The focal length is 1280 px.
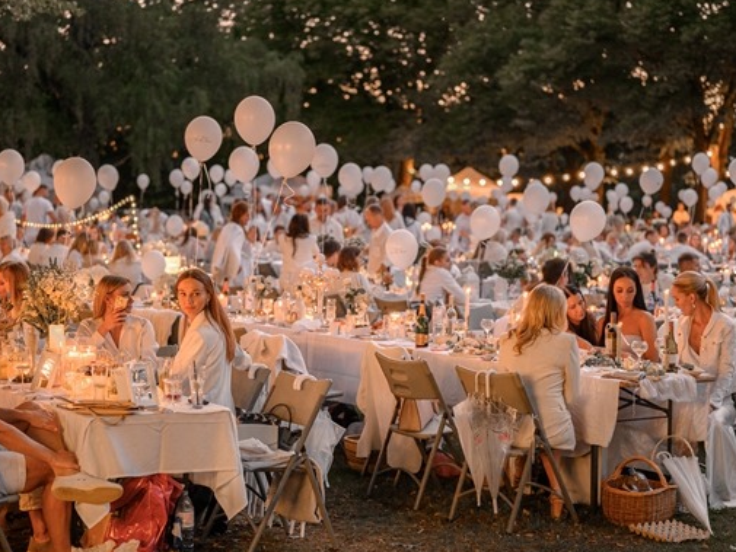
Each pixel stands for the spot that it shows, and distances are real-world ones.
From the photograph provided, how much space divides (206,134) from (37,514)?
6844 millimetres

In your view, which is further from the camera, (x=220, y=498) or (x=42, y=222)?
(x=42, y=222)

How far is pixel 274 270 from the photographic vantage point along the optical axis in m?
17.8

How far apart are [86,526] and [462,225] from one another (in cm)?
1585

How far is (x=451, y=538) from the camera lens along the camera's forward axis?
23.3 ft

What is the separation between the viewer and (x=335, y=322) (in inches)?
392

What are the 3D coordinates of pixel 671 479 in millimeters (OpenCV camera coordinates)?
(1774, 1196, 7579)

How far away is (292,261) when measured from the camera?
509 inches

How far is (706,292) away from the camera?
8.24m

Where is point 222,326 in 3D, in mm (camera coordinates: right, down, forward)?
(-817, 286, 7137)

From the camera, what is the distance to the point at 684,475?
7365 mm

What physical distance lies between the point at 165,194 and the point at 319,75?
5392 mm

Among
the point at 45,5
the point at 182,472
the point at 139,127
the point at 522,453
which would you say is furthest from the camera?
the point at 139,127

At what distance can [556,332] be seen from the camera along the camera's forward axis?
737cm

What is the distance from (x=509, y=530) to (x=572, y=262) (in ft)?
19.4

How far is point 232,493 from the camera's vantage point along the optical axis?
6.23 metres

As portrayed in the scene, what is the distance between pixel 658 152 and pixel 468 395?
28.5 meters

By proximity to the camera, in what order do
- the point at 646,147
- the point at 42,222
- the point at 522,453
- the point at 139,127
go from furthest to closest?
the point at 646,147 → the point at 139,127 → the point at 42,222 → the point at 522,453

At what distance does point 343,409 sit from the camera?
9.61 meters

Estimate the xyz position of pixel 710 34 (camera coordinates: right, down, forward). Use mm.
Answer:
(7108, -5027, 26874)

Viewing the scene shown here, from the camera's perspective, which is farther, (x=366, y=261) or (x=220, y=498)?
(x=366, y=261)

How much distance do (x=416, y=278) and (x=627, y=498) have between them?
19.3 ft
